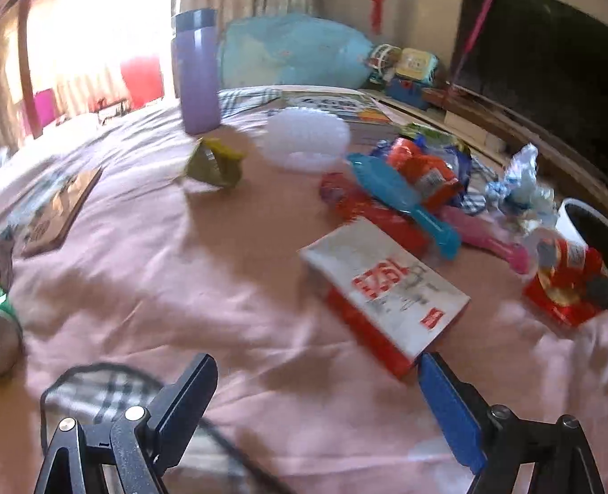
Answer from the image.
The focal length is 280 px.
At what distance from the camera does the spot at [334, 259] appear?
17.1 centimetres

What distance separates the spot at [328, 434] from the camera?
11.9 centimetres

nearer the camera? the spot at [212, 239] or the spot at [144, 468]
the spot at [144, 468]

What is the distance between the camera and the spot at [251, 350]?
15.7 centimetres

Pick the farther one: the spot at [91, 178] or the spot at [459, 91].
the spot at [459, 91]

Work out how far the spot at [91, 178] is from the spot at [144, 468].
44.4 centimetres

